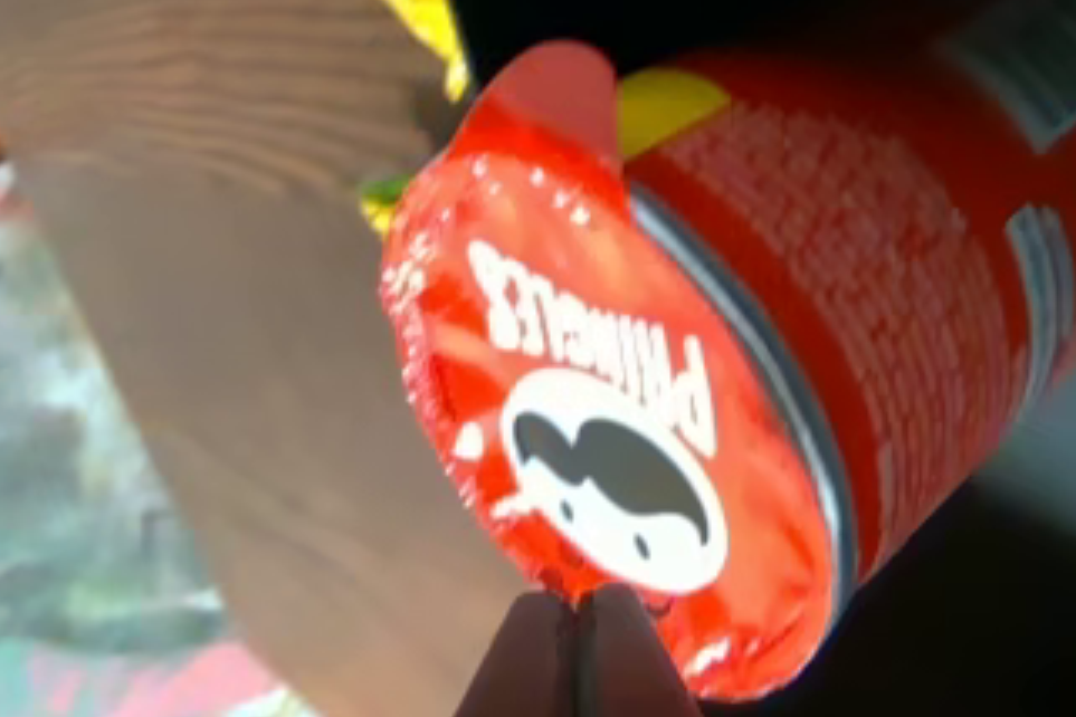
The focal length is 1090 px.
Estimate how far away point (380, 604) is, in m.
0.56
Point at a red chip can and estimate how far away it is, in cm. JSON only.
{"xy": [759, 263], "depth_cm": 9.8}
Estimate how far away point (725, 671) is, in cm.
11.6
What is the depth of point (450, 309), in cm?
12.8
